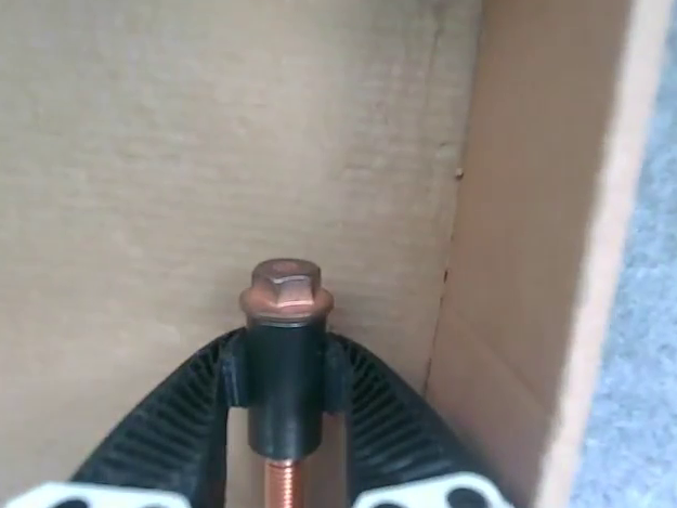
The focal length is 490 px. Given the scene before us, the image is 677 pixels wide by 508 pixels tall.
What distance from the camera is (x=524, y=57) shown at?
0.10 meters

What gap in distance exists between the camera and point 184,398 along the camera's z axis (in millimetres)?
99

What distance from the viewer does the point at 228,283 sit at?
0.15 meters

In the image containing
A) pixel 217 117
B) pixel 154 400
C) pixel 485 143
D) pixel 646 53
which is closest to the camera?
pixel 646 53

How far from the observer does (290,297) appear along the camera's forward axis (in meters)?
0.11

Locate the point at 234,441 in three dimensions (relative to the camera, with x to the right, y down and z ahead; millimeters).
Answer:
(-30, 55, 143)

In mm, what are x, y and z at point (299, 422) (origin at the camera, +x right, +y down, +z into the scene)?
(-9, 40, 117)

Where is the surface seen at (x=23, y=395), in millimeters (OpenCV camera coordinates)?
(-99, 45, 155)

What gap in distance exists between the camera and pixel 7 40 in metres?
0.14

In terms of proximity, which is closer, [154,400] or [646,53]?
[646,53]

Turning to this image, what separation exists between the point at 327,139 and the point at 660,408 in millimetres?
121

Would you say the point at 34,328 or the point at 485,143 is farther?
the point at 34,328

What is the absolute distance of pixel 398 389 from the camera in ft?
0.34

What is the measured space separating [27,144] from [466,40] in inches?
5.05

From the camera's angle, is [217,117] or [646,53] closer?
[646,53]

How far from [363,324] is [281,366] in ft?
0.12

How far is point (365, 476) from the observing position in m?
0.08

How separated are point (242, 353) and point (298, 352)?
14mm

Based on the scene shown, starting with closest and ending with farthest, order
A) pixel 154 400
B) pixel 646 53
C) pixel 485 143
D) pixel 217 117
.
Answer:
pixel 646 53 < pixel 154 400 < pixel 485 143 < pixel 217 117

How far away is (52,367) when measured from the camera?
15.3 centimetres

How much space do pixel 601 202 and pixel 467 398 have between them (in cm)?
5.9

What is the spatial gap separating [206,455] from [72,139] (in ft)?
0.34

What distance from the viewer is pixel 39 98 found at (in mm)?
142
